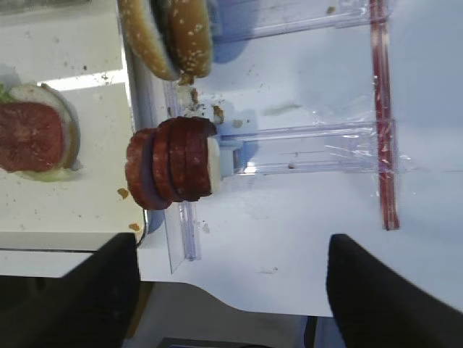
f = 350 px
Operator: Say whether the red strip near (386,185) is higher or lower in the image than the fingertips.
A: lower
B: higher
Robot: B: higher
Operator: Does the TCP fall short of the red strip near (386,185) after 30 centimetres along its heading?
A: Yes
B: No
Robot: B: No
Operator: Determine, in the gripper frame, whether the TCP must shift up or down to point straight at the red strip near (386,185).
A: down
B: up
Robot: A: down
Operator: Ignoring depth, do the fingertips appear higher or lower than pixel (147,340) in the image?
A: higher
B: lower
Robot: A: higher
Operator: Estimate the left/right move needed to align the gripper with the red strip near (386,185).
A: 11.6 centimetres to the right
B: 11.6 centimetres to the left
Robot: A: 11.6 centimetres to the right
